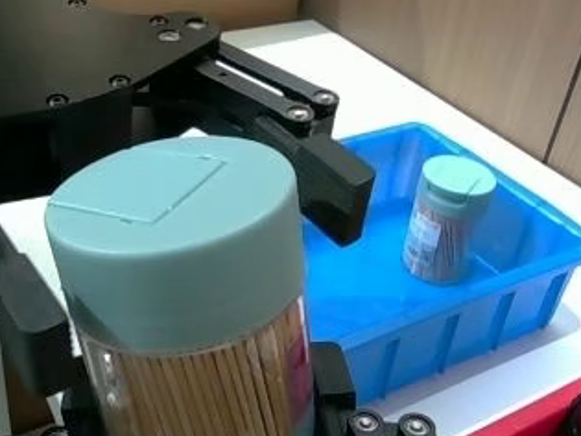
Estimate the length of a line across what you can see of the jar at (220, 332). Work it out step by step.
Actual size ≈ 3.6 cm
Endpoints: (81, 343), (305, 326)
Apparent size = √((305 − 81)² + (343 − 326)²) = 225 px
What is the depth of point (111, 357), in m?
0.11
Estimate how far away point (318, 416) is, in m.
0.13
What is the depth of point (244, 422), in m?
0.11
